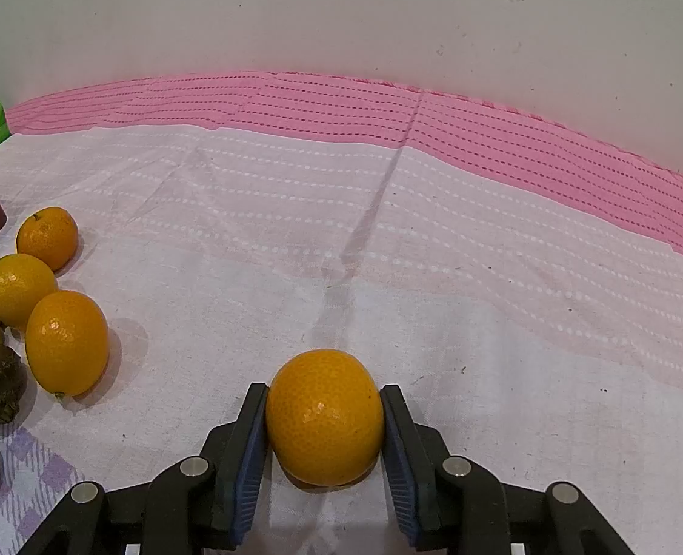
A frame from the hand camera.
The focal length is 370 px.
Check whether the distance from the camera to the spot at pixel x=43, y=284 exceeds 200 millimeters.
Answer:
no
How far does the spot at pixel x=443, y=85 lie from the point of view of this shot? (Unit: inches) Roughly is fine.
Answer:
13 inches
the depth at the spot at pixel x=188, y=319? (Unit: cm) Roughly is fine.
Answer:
14 centimeters
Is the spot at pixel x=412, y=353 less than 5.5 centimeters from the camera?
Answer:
no
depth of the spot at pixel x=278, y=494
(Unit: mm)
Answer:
100 millimeters
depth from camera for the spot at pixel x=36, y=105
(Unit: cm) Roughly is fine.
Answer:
39 centimeters
